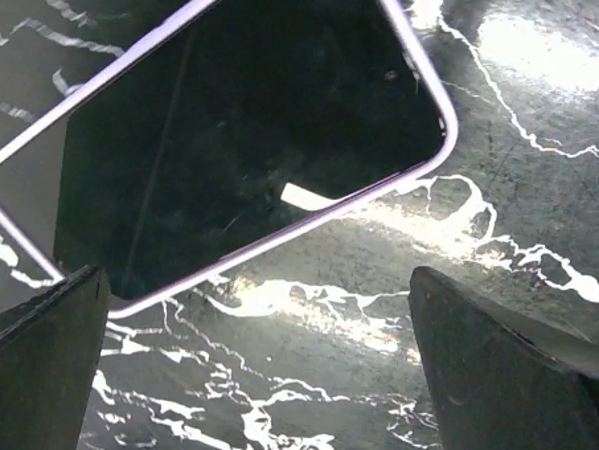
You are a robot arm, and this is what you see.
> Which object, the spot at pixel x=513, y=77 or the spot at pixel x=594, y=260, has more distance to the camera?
spot at pixel x=594, y=260
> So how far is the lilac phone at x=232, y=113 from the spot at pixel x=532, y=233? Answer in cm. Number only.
10.6
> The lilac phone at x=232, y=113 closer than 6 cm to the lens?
No
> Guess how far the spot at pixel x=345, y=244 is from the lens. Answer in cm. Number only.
18.4
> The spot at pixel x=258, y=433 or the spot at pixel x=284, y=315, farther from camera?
spot at pixel x=258, y=433
